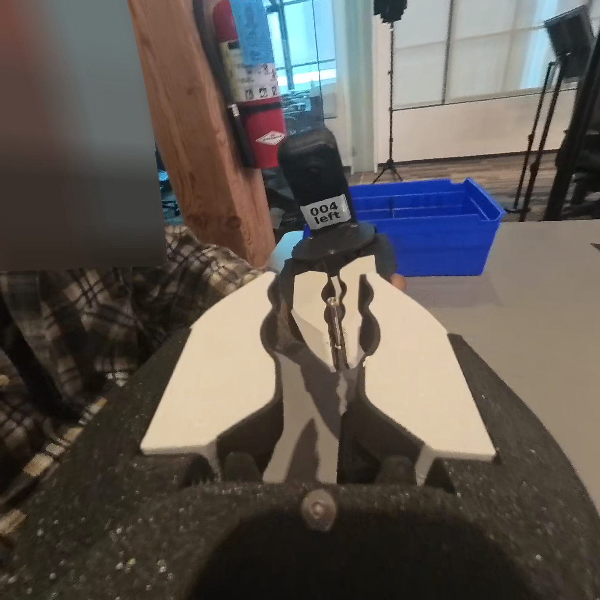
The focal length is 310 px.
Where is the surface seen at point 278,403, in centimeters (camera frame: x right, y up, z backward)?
(-0.5, -2.4, -7.3)

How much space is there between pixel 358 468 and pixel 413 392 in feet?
0.710

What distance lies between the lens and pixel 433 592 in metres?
0.040

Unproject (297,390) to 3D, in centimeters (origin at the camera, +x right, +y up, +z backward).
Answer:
(0.0, -9.8, -33.3)

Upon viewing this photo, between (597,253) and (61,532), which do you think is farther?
(597,253)

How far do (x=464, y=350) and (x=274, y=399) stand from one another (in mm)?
55

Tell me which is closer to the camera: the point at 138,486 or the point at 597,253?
the point at 138,486

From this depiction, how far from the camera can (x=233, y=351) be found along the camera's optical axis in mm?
86

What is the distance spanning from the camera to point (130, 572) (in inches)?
1.74

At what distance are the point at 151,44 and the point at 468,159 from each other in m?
4.868

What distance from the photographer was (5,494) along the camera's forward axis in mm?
273

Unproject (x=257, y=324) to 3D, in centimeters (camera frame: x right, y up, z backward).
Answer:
(-1.2, -0.8, -9.7)

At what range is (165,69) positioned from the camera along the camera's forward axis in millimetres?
626

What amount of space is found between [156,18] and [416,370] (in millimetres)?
788

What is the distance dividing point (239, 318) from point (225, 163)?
69.1 cm

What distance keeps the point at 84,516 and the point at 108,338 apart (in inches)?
14.70

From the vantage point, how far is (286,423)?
0.302 metres

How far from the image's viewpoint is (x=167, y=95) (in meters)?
0.653

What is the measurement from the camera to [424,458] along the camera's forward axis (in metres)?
0.061

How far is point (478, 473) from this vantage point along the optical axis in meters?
0.056
